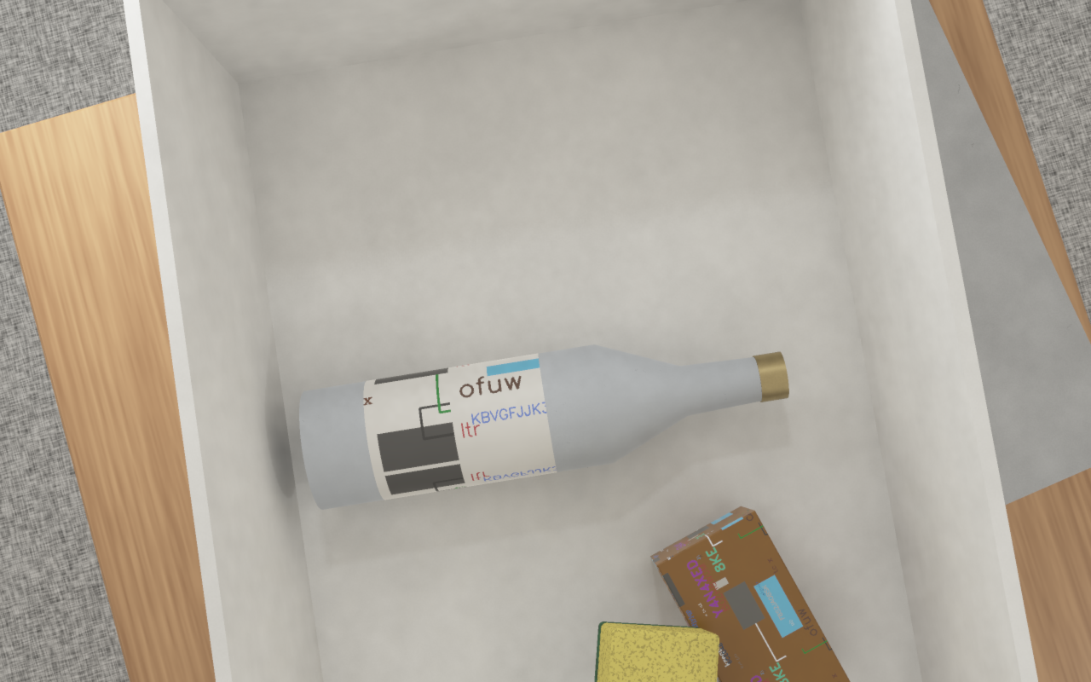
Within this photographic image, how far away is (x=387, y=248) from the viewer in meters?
0.910

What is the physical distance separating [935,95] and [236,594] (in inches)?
21.89

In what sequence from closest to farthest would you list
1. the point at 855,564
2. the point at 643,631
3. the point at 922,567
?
1. the point at 643,631
2. the point at 922,567
3. the point at 855,564

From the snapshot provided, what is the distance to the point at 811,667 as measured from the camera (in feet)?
2.661

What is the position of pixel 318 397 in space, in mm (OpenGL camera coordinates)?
(-141, -35, -843)

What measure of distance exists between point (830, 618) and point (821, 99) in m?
0.341

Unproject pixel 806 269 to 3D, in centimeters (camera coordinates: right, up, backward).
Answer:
(17.3, 4.7, -90.3)

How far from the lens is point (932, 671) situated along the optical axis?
0.848m

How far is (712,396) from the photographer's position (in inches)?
33.30

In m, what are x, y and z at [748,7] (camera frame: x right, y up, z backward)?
(0.137, 0.225, -0.919)

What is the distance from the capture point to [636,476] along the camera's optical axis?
2.934 feet

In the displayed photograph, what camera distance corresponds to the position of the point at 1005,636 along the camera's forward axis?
0.681m

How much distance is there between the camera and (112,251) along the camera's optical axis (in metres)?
0.917

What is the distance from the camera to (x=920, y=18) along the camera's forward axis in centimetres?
91.8

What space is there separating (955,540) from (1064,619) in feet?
0.627

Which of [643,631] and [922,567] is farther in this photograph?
[922,567]

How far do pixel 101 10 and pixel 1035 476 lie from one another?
46.27 inches

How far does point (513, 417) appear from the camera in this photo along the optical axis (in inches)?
32.41

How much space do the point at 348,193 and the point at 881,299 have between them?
35.6 cm

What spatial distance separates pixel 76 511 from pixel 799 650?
98.4 centimetres

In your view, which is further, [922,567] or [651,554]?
[651,554]

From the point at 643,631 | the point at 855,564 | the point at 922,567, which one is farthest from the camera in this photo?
the point at 855,564
